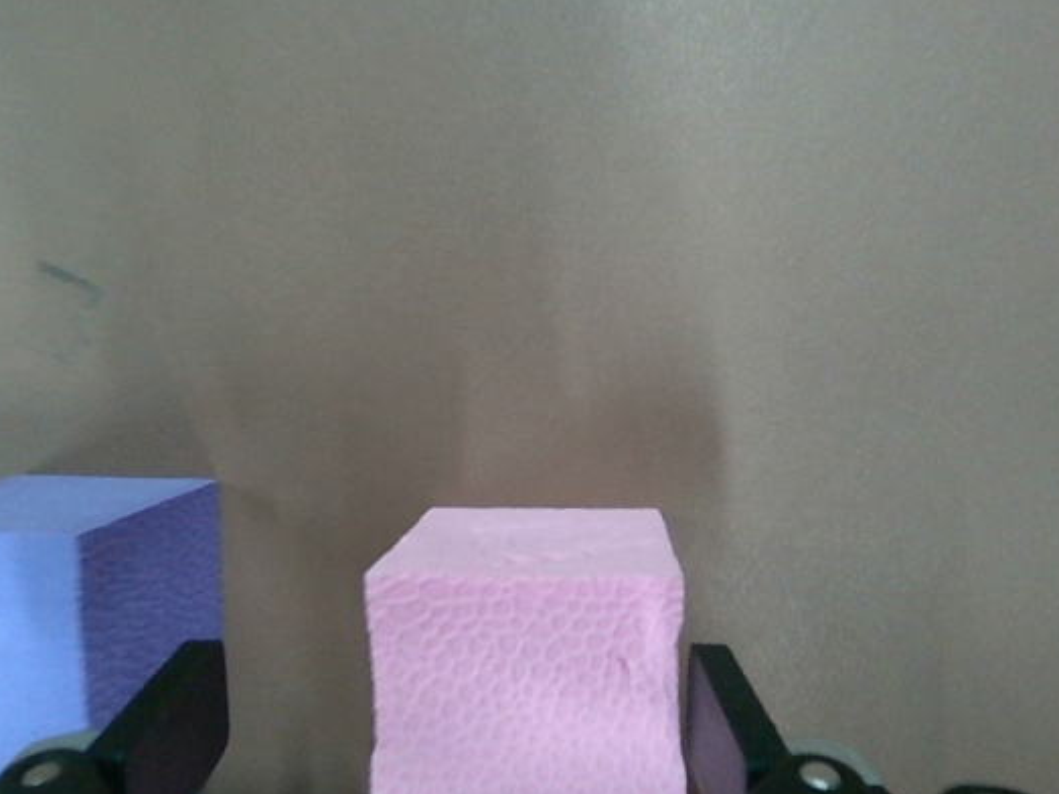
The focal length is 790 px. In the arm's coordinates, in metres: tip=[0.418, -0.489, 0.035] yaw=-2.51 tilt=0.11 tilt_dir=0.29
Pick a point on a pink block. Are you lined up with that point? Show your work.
Pink block: at (525, 689)
Spot straight below the gripper: (457, 688)
Offset right in the picture ≈ 0.016 m
Offset up in the picture ≈ 0.010 m
Picture right, in the arm's axes = (cos(yaw), sin(yaw)) = (cos(-2.51), sin(-2.51)) = (-0.807, -0.590)
Picture up, in the arm's axes = (-sin(yaw), cos(yaw)) = (0.590, -0.807)
Move = offset right · picture right + offset up · picture up = 0.016 · (-0.807, -0.590) + 0.010 · (0.590, -0.807) = (-0.007, -0.018) m
New position = tip + move = (0.418, -0.489) + (-0.007, -0.018) = (0.411, -0.507) m
Distance to move = √((-0.007)² + (-0.018)²) = 0.019 m
Lined up (within 0.02 m)? 0.019 < 0.02, so yes
